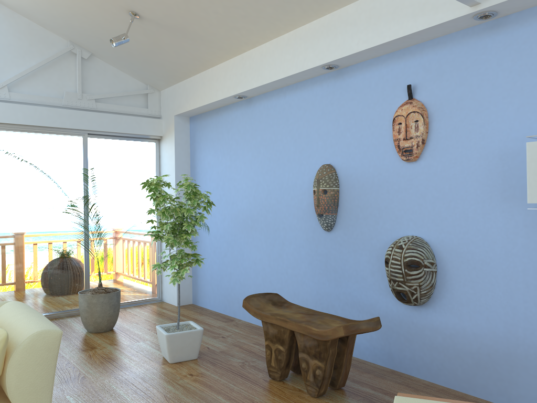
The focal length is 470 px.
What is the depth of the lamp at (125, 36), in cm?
413.3
